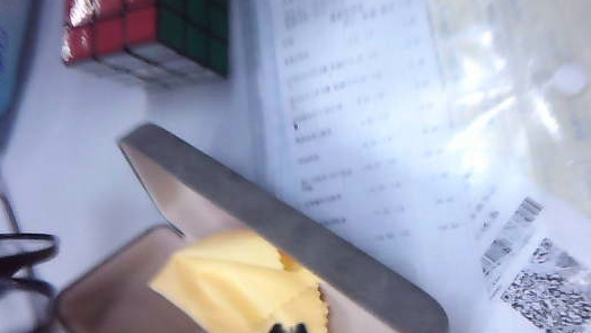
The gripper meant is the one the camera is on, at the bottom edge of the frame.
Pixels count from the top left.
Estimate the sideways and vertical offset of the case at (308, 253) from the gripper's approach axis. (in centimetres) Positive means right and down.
(-0.2, 5.4)

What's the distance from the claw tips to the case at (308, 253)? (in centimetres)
9.0

